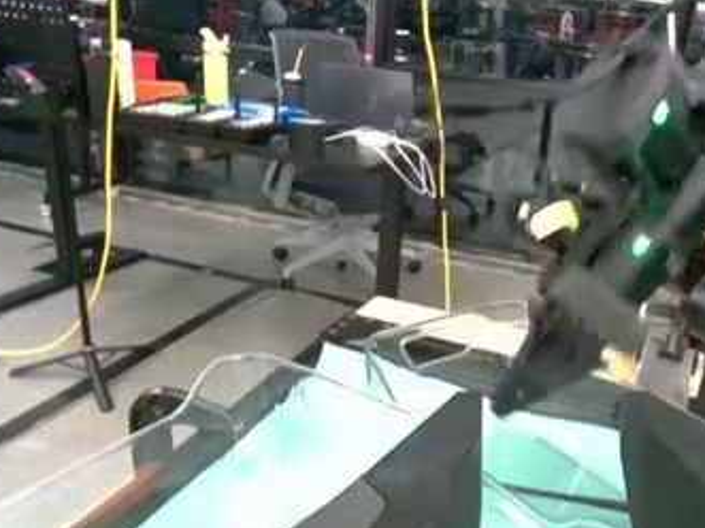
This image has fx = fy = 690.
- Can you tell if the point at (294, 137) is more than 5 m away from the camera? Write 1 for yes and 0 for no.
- 0
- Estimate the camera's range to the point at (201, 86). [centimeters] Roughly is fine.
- 254 cm
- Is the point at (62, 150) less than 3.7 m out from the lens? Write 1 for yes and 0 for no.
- 1
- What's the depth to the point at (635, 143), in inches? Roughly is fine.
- 14 in
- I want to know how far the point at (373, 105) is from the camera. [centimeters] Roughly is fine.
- 222 cm
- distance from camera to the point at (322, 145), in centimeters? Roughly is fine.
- 202 cm
